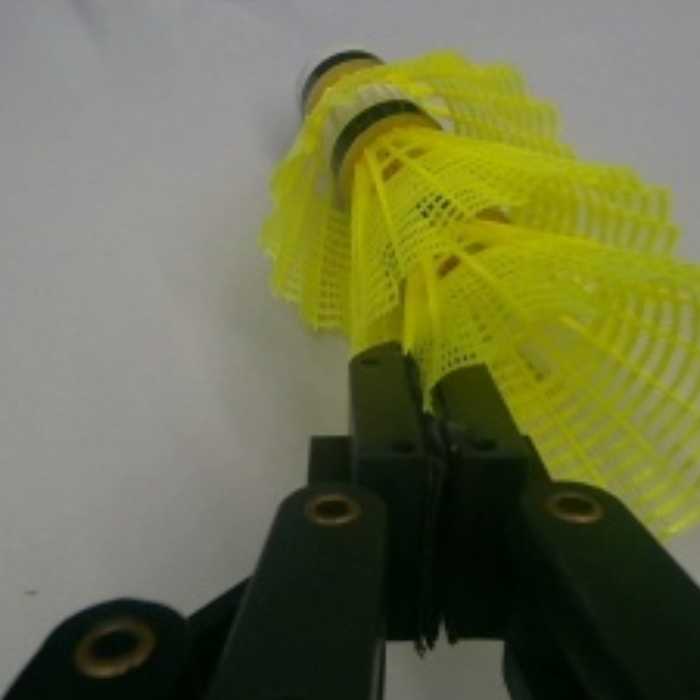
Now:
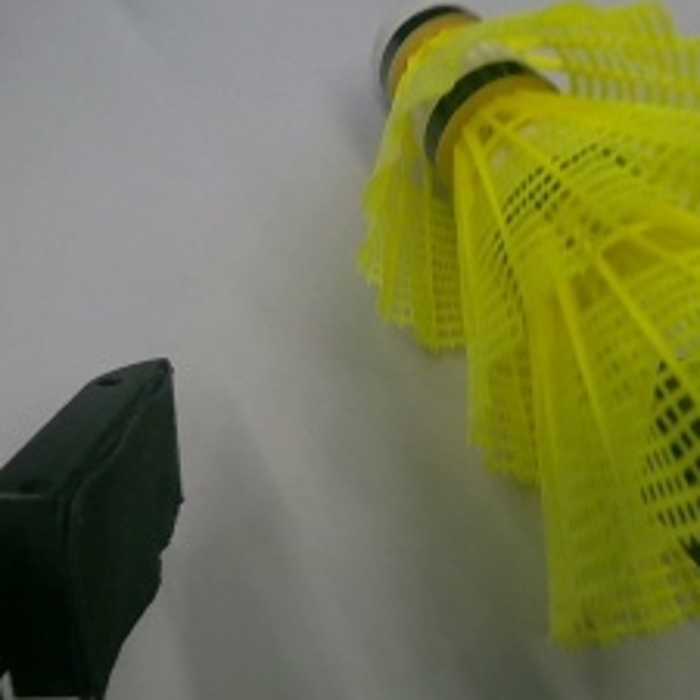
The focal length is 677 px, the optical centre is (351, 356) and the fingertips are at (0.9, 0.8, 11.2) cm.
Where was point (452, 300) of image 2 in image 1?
[335, 291]
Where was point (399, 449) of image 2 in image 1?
[277, 401]
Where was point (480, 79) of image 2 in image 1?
[382, 112]
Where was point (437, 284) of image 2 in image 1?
[324, 277]
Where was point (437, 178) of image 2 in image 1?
[338, 191]
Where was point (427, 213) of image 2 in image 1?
[325, 219]
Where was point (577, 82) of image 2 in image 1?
[459, 127]
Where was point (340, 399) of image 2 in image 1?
[231, 356]
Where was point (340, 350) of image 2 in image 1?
[235, 316]
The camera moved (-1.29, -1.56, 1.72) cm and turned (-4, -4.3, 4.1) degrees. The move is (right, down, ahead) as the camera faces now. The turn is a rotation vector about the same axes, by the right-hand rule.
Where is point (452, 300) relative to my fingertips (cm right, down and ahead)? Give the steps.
Same point in image 1: (335, 291)
Lens distortion: small
Without the rotation = (335, 291) rotated by (4, 4.3, -4.1) degrees = (380, 242)
Parallax in x = 380 - 452 = -72 px
Pixels from centre = 380 - 351 = 29 px
Depth = (focal length * move right - pixels from centre * move ahead) / parallax = (677 * (-1.29) - 29 * 1.72) / (-72) = (-873.33 - 49.88) / (-72) = -923.21 / (-72) = 12.8 cm
Right of the camera = (x - centre x) * depth / focal length = (452 - 351) * 12.8 / 677 = 1.9 cm
Down from the camera = (y - centre y) * depth / focal length = (300 - 356) * 12.8 / 677 = -1.1 cm
Offset = (right, down, depth) - fingertips = (1.9, -1.1, 12.8) - (0.9, 0.8, 11.2) = (1.0, -1.9, 1.6) cm
Would closing now pinch that exact spot? no
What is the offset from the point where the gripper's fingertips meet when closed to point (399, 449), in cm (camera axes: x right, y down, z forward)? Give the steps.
Same point in image 1: (277, 401)
Lens distortion: small
Without the rotation = (277, 401) rotated by (4, 4.3, -4.1) degrees = (330, 357)
Parallax in y = 357 - 449 = -92 px
Pixels from centre = 357 - 356 = 1 px
Depth = (focal length * move down - pixels from centre * move ahead) / parallax = (677 * (-1.56) - 1 * 1.72) / (-92) = (-1056.12 - 1.72) / (-92) = -1057.84 / (-92) = 11.5 cm
Right of the camera = (x - centre x) * depth / focal length = (399 - 351) * 11.5 / 677 = 0.8 cm
Down from the camera = (y - centre y) * depth / focal length = (449 - 356) * 11.5 / 677 = 1.6 cm
Offset = (right, down, depth) - fingertips = (0.8, 1.6, 11.5) - (0.9, 0.8, 11.2) = (-0.1, 0.8, 0.3) cm
Would closing now pinch that exact spot? yes
